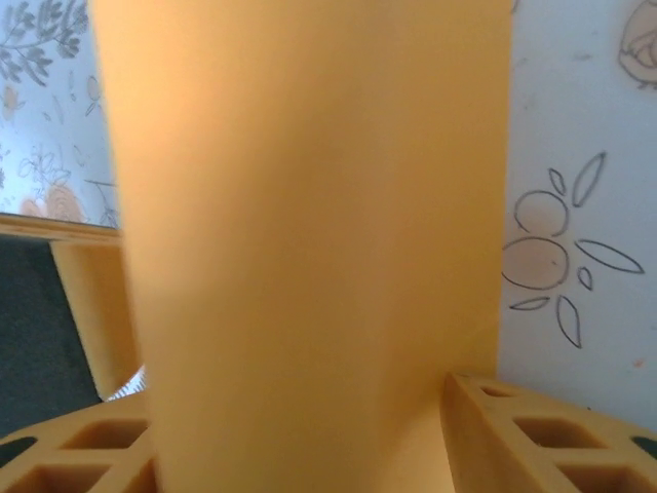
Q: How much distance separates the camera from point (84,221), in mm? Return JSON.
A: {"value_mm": 189}
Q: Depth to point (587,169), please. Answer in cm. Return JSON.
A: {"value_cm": 7.3}
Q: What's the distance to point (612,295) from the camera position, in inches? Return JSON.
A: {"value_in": 2.9}
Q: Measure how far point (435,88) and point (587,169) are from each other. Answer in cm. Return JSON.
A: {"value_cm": 3.1}
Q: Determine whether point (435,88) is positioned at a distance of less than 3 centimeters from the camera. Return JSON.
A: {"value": false}
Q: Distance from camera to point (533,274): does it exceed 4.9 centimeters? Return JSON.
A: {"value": true}
